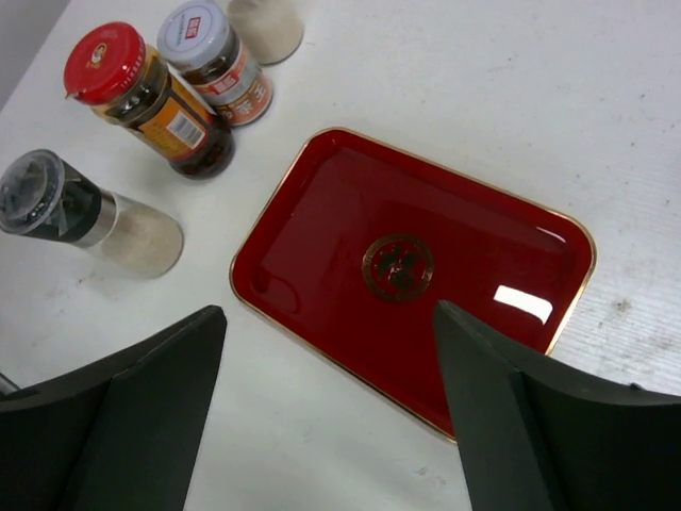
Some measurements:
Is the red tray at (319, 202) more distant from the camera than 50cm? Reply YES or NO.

NO

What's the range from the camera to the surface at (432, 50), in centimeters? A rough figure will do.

37cm

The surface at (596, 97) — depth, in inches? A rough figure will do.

12in

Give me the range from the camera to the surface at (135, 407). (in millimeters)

86mm

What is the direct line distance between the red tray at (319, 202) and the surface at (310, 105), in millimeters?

103mm

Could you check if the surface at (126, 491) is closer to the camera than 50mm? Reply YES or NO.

NO

